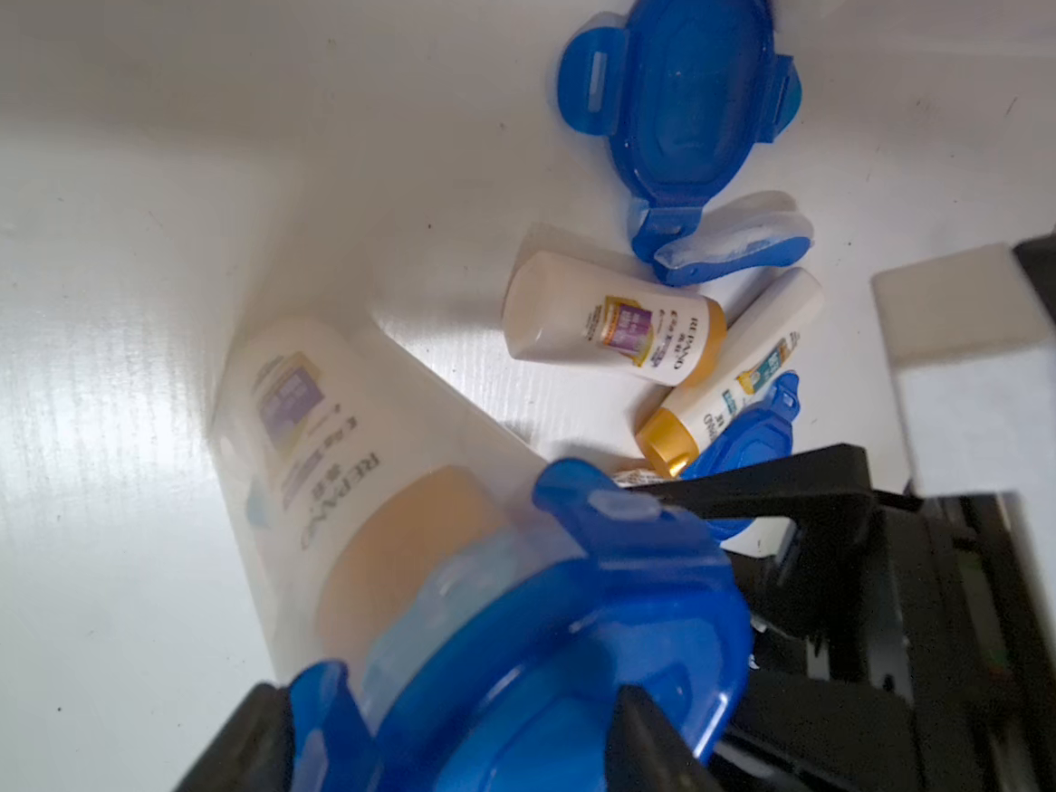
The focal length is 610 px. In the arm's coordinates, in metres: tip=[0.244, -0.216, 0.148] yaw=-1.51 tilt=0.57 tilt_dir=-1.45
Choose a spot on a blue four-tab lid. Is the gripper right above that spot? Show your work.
Blue four-tab lid: at (679, 86)
Going straight down, the gripper lands at: (450, 716)
Error right in the picture ≈ 0.174 m
Error up in the picture ≈ 0.081 m
Picture right, in the arm's axes = (cos(yaw), sin(yaw)) = (cos(-1.51), sin(-1.51)) = (0.061, -0.998)
Picture up, in the arm's axes = (-sin(yaw), cos(yaw)) = (0.998, 0.061)
Move = error right × picture right + error up × picture up = 0.174 × (0.061, -0.998) + 0.081 × (0.998, 0.061) = (0.091, -0.169) m
New position = tip + move = (0.244, -0.216) + (0.091, -0.169) = (0.335, -0.385) m
Length of the move = √(0.091² + (-0.169)²) = 0.192 m
Lined up (within 0.02 m)? 0.192 ≥ 0.02, so no
